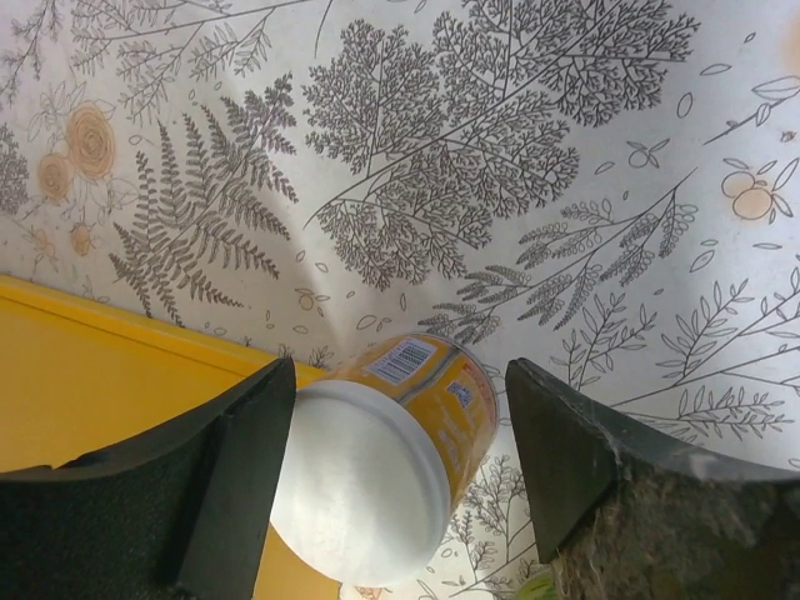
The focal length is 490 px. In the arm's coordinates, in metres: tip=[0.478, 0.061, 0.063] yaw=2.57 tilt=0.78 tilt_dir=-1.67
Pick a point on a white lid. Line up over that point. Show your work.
White lid: at (363, 496)
Where the gripper would land: (421, 353)
Error right in the picture ≈ -0.004 m
Error up in the picture ≈ -0.036 m
Picture right, in the arm's axes = (cos(yaw), sin(yaw)) = (cos(2.57), sin(2.57)) = (-0.841, 0.541)
Picture up, in the arm's axes = (-sin(yaw), cos(yaw)) = (-0.541, -0.841)
Move = error right * picture right + error up * picture up = -0.004 * (-0.841, 0.541) + (-0.036) * (-0.541, -0.841) = (0.023, 0.028) m
New position = tip + move = (0.478, 0.061) + (0.023, 0.028) = (0.501, 0.089) m
Distance to move = sqrt(0.023^2 + 0.028^2) = 0.036 m
Already lined up (within 0.02 m)? 0.036 >= 0.02, so no
